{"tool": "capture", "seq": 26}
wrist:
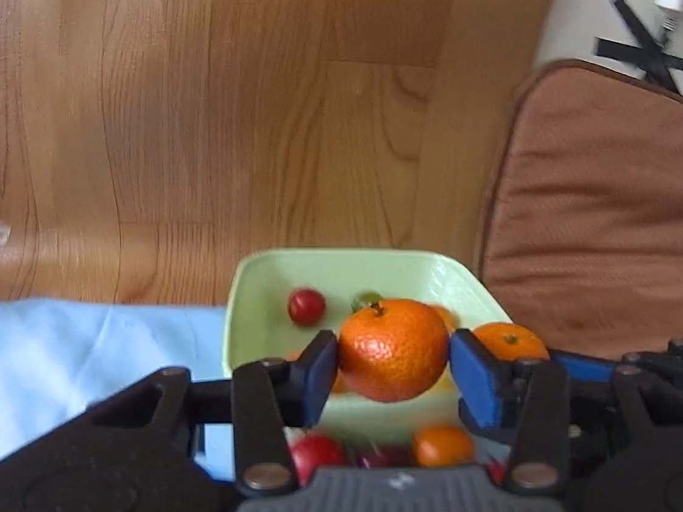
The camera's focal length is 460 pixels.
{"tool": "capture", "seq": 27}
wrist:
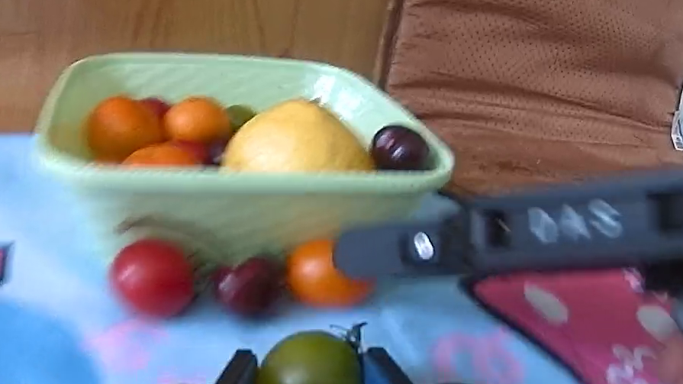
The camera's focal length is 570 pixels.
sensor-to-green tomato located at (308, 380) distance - 144mm
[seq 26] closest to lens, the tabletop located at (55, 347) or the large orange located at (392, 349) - the large orange
